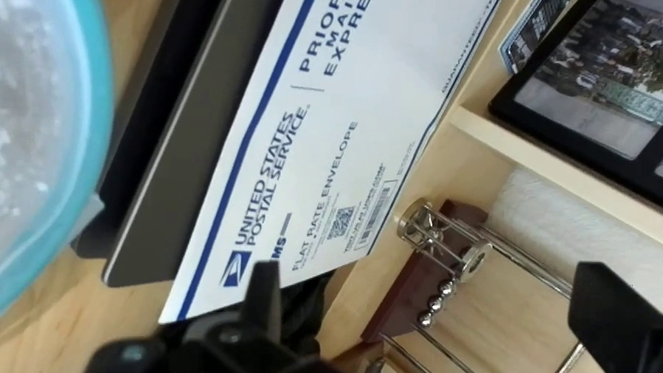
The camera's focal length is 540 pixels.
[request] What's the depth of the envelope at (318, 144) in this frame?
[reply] approx. 31.4 cm
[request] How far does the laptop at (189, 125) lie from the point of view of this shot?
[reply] approx. 22.9 cm
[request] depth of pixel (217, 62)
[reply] approx. 22.2 cm
